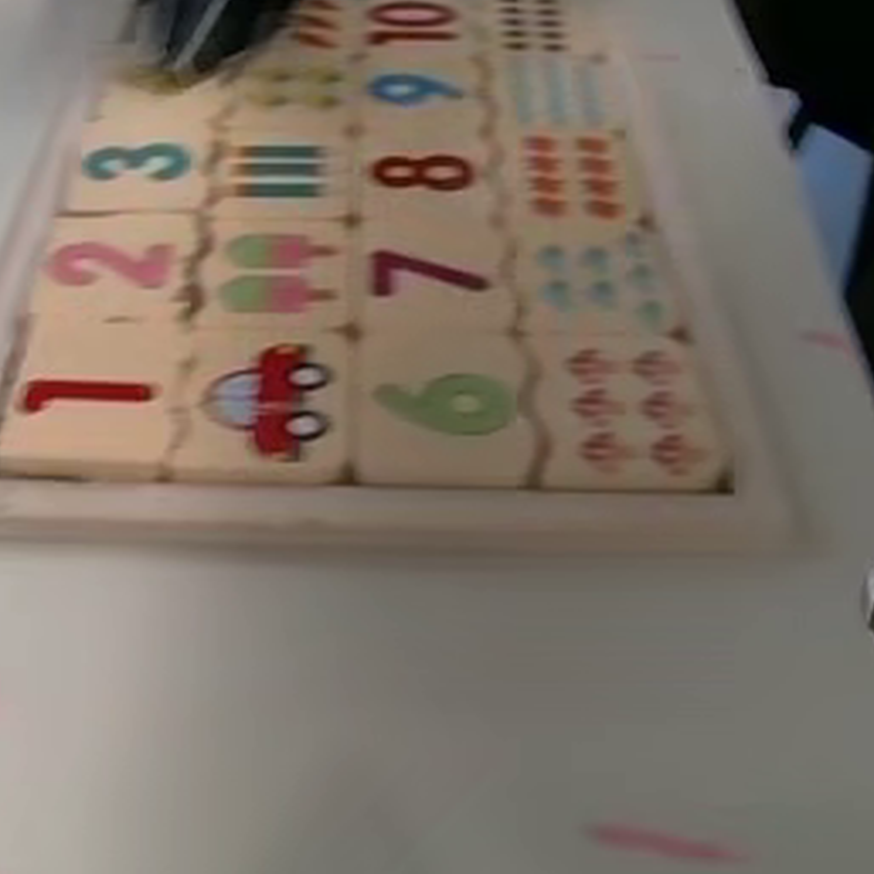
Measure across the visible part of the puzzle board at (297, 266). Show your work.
True size ~ 13.3 cm
Endpoints: (2, 262), (702, 273)
Size in pixels = sqrt((702 - 2)**2 + (273 - 262)**2) = 700 px
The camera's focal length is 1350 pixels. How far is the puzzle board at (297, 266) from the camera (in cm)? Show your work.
Distance from the camera = focal length * true size / size in pixels = 1350 * 13.3 / 700 = 25.6 cm
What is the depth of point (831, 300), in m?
0.25
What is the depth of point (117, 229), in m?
0.26
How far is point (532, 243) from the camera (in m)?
0.26
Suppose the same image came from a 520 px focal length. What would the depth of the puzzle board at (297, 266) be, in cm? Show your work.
Distance from the camera = focal length * true size / size in pixels = 520 * 13.3 / 700 = 9.9 cm
